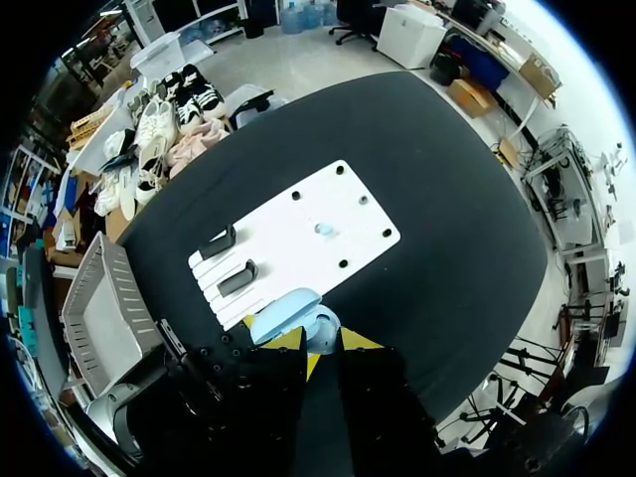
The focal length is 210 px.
Q: In terms of depth, which comes first from the camera: the spot at pixel [372, 142] or the spot at pixel [237, 334]?
A: Going with the spot at pixel [237, 334].
Q: In terms of depth, which comes first from the camera: the spot at pixel [461, 263] or the spot at pixel [390, 88]?
A: Going with the spot at pixel [461, 263].
Q: In terms of depth, which comes first from the camera: the spot at pixel [341, 122] or the spot at pixel [359, 259]?
A: Going with the spot at pixel [359, 259].
Q: How far from the spot at pixel [372, 142] is the spot at pixel [359, 259]?
A: Somewhere around 21.4 centimeters.
Q: What's the distance from my viewpoint to the spot at pixel [321, 135]?
A: About 33.3 centimeters.
Q: Please give distance of the spot at pixel [321, 135] from the spot at pixel [461, 263].
A: I'd say 33.6 centimeters.
